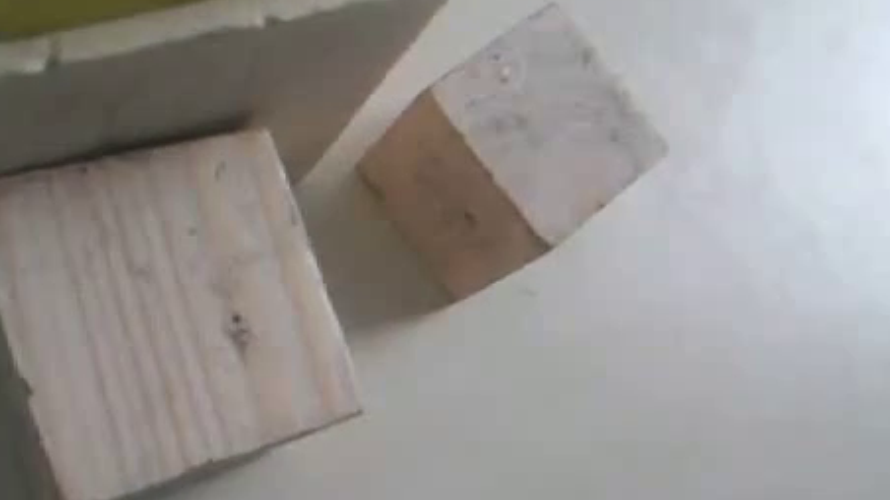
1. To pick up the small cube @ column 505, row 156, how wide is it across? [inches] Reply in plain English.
About 2.1 inches across.
